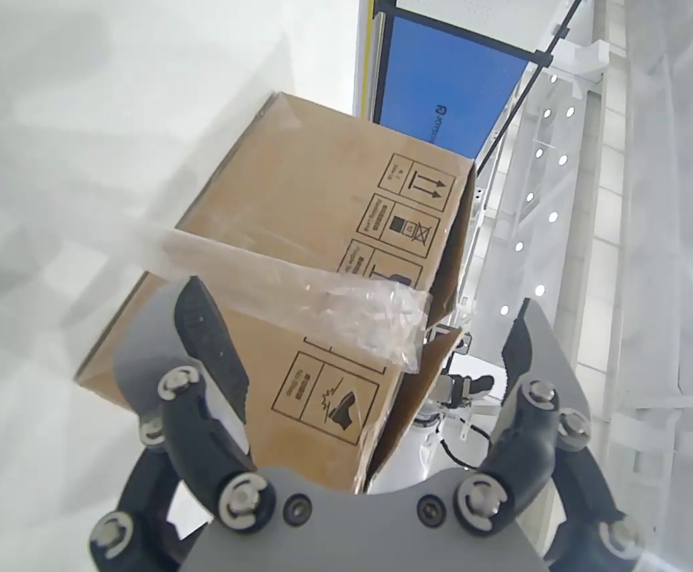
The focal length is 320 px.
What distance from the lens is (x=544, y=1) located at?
1591 millimetres

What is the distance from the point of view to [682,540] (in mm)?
3080

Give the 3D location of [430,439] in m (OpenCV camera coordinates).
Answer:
(0.136, 0.249, 0.503)

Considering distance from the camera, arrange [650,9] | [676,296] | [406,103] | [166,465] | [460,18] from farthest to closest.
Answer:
[650,9]
[676,296]
[406,103]
[460,18]
[166,465]

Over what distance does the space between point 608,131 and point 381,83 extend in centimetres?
533.1

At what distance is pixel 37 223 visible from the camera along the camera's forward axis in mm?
128

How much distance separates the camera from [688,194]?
160.13 inches

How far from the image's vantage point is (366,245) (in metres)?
0.202

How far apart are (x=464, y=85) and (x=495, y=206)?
456.1cm

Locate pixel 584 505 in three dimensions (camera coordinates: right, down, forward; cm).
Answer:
(5.2, 4.8, 6.3)

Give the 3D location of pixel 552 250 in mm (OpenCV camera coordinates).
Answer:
(3842, -668, 5692)

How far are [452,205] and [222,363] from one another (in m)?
0.180

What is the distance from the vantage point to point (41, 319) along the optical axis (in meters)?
0.145

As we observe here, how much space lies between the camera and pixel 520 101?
2132mm

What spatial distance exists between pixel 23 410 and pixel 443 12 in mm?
2574

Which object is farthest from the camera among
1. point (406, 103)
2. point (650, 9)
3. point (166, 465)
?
point (650, 9)

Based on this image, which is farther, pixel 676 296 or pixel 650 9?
pixel 650 9

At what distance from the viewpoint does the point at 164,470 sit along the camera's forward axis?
0.078 metres

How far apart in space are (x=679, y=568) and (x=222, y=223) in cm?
594.0

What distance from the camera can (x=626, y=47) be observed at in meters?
5.276

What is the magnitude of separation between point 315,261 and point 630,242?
679.2cm

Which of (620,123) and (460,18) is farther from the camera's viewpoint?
(620,123)

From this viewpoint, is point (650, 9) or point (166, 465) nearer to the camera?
point (166, 465)
